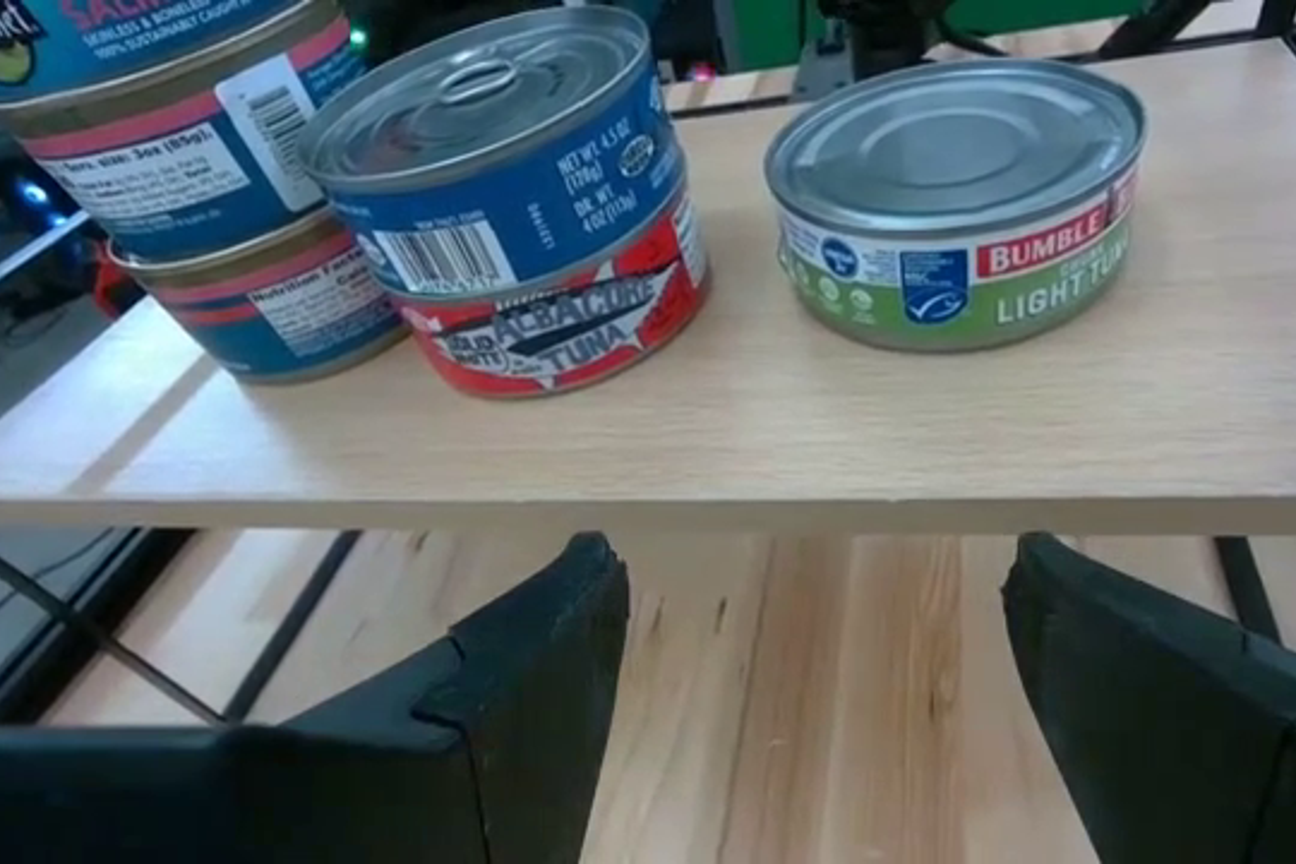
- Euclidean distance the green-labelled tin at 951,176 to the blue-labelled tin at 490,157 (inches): 4
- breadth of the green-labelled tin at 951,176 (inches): 3
